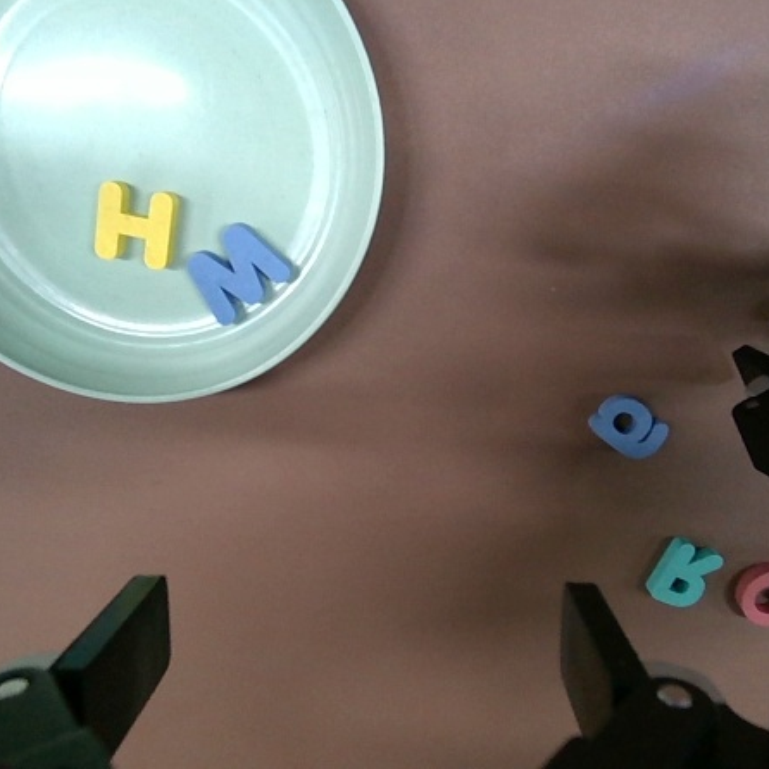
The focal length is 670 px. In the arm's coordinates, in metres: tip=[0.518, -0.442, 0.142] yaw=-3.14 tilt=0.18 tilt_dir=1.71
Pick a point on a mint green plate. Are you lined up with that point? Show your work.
Mint green plate: at (30, 71)
Where the gripper would land: (377, 413)
Offset right in the picture ≈ -0.133 m
Offset up in the picture ≈ 0.147 m
Picture right, in the arm's axes = (cos(yaw), sin(yaw)) = (cos(-3.14), sin(-3.14)) = (-1.000, -0.002)
Picture up, in the arm's axes = (-sin(yaw), cos(yaw)) = (0.002, -1.000)
Move = offset right * picture right + offset up * picture up = -0.133 * (-1.000, -0.002) + 0.147 * (0.002, -1.000) = (0.133, -0.147) m
Target = tip + move = (0.518, -0.442) + (0.133, -0.147) = (0.651, -0.589) m
Distance to move = sqrt(0.133^2 + (-0.147)^2) = 0.198 m
Lined up (within 0.02 m)? 0.198 >= 0.02, so no
